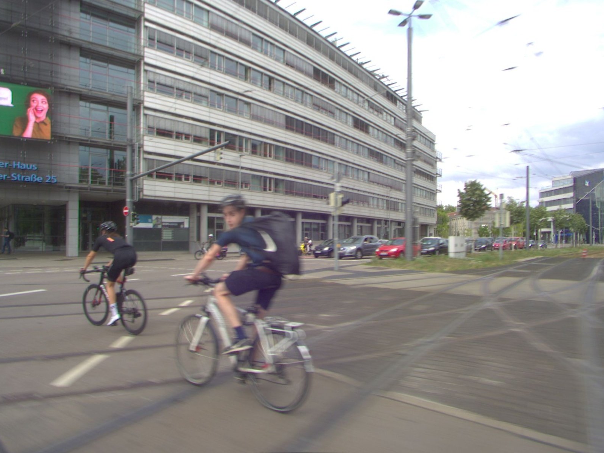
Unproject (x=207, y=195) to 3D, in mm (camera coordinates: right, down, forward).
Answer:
(-8110, -2523, 31706)

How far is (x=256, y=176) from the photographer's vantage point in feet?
119

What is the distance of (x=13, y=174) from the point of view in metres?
24.9

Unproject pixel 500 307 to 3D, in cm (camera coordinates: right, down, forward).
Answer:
(457, 179, 849)

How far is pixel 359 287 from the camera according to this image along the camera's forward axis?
11.7 metres

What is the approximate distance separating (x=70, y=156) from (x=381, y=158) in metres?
41.2

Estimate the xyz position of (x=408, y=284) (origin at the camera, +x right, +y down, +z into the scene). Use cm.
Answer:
(359, 190, 1249)

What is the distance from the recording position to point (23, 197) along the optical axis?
990 inches

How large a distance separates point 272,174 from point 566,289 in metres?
28.9

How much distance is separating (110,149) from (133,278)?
1046 inches

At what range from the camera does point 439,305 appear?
343 inches

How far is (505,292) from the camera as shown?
1092 cm

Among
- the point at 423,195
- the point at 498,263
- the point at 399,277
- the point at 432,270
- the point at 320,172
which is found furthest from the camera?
the point at 423,195

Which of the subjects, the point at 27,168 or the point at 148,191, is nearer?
the point at 27,168

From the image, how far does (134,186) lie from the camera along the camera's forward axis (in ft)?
85.7

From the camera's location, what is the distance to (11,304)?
27.4 feet

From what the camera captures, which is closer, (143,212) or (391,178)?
(143,212)

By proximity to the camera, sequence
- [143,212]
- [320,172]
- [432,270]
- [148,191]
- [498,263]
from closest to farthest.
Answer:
[432,270] → [498,263] → [148,191] → [143,212] → [320,172]

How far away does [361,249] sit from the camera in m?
25.5

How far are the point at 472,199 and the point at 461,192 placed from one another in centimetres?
100

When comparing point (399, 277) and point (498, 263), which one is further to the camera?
point (498, 263)

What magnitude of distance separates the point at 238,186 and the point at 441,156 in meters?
59.3

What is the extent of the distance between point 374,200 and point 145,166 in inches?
1332
